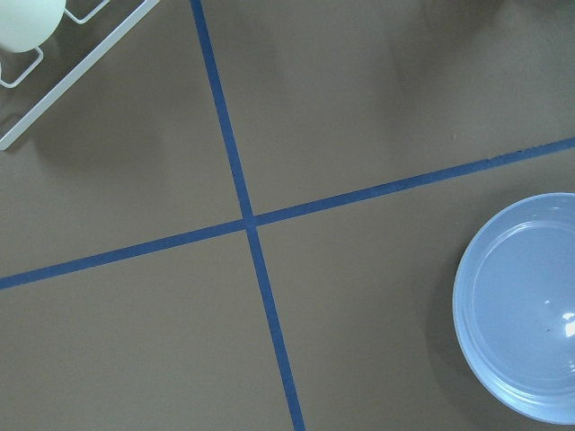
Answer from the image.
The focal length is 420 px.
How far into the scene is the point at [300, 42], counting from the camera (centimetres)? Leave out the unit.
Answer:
39.7
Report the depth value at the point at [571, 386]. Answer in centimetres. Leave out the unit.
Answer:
38.1
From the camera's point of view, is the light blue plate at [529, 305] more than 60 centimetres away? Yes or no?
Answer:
no
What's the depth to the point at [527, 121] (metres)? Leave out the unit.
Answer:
0.398
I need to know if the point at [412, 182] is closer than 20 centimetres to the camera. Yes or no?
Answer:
no
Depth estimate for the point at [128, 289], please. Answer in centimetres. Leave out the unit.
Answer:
37.8
